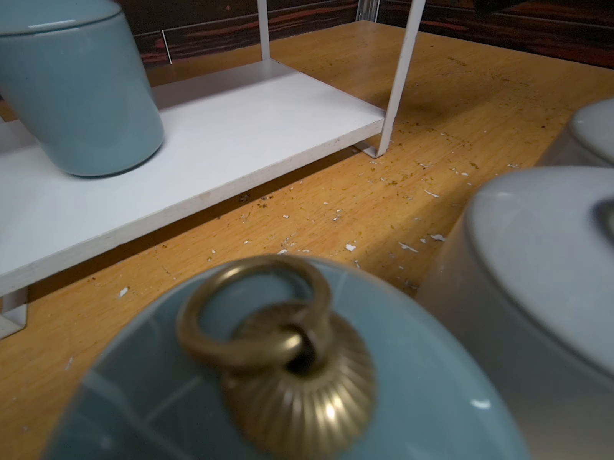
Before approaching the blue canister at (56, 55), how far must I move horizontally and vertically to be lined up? 10.5 cm to the left / 10.3 cm up.
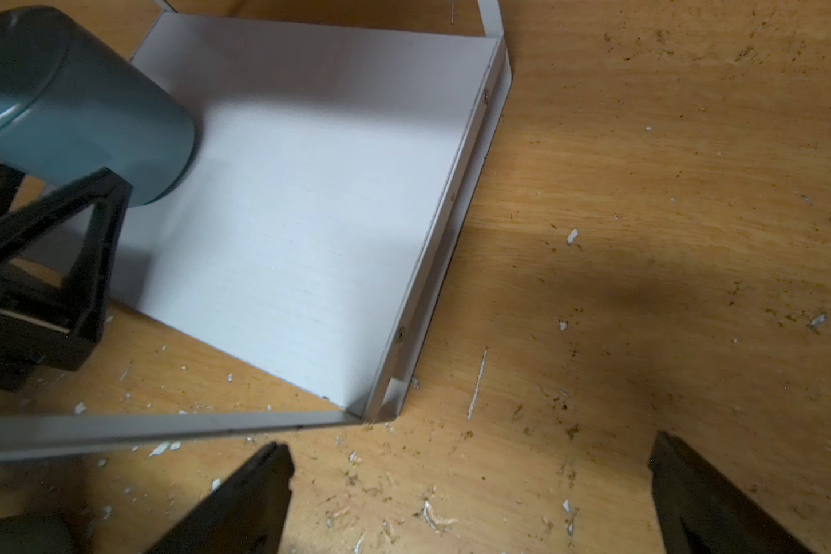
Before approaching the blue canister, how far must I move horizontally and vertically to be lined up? 18.5 cm to the left / 6.6 cm up.
